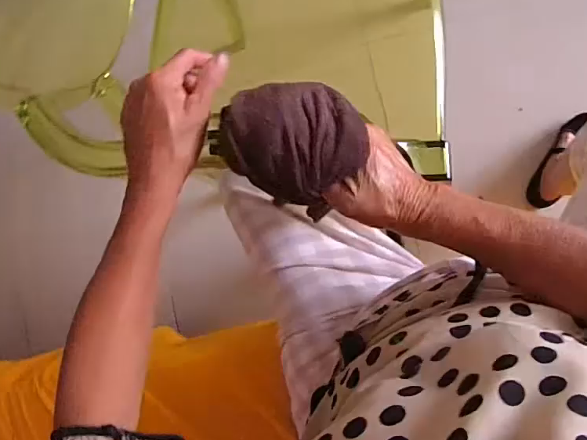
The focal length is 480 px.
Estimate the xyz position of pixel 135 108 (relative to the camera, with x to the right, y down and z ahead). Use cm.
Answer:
(-13.0, -8.8, 36.9)

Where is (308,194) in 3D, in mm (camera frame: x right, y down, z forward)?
(11, -19, 363)

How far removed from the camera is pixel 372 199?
36.0cm

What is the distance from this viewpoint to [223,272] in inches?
49.06

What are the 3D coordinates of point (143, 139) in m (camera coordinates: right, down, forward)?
(-0.120, -0.061, 0.363)

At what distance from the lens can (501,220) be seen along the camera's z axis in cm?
34.7

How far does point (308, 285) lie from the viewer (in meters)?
0.54

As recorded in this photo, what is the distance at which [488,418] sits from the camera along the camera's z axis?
0.21m

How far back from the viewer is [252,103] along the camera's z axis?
356 mm

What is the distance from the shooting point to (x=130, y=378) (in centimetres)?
34.1

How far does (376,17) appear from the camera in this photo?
1.08m

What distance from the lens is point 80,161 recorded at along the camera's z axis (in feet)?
1.49
